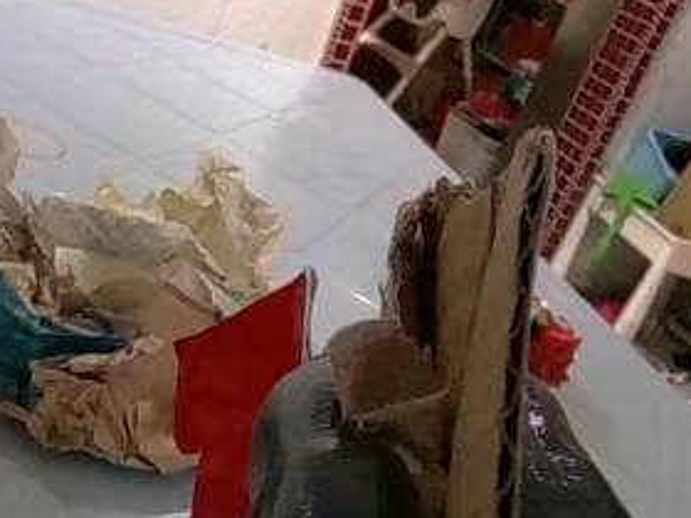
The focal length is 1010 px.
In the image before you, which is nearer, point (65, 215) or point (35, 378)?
point (35, 378)

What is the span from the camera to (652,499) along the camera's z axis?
449 millimetres

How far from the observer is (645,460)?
1.588 feet

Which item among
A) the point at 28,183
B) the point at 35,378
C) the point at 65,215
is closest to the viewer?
the point at 35,378

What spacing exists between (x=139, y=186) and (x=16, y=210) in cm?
18.0

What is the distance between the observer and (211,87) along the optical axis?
810mm

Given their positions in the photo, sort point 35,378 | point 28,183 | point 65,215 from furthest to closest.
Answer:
1. point 28,183
2. point 65,215
3. point 35,378

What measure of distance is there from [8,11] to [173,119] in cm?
19.8

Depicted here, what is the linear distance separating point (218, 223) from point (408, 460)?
1.263 feet

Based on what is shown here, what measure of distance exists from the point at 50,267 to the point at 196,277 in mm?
81

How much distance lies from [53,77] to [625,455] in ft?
1.468

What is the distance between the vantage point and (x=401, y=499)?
6.9cm

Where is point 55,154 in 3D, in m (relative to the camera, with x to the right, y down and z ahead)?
(-0.160, -0.058, 0.555)

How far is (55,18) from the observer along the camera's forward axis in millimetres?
827

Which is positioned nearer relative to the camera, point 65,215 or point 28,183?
point 65,215

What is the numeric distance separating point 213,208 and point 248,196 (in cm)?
1.7

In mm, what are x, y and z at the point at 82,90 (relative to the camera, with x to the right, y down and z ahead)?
(-179, -114, 687)

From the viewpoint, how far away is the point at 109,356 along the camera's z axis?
32.3 centimetres

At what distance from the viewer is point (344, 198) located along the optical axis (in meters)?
0.677

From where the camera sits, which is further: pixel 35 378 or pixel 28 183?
pixel 28 183

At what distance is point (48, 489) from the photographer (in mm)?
298

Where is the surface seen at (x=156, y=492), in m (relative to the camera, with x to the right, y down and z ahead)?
(-0.061, 0.075, 0.317)

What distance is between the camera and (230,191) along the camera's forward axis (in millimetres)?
460
